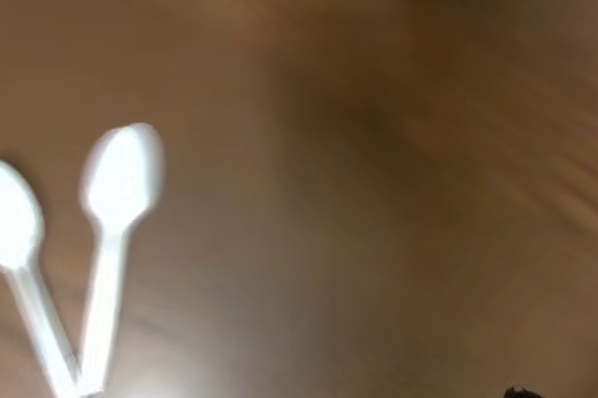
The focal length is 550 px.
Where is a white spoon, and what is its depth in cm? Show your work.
Position in the image: (123, 168)
Edges: (87, 394), (131, 125)
Size in pixels = sqrt((131 - 87)^2 + (394 - 125)^2) = 273 px
True size: about 17.3 cm
Distance = focal length * true size / size in pixels = 550 * 17.3 / 273 = 34.9 cm
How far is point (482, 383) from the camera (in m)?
0.33
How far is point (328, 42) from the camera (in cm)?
34.5
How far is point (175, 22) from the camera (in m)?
0.35
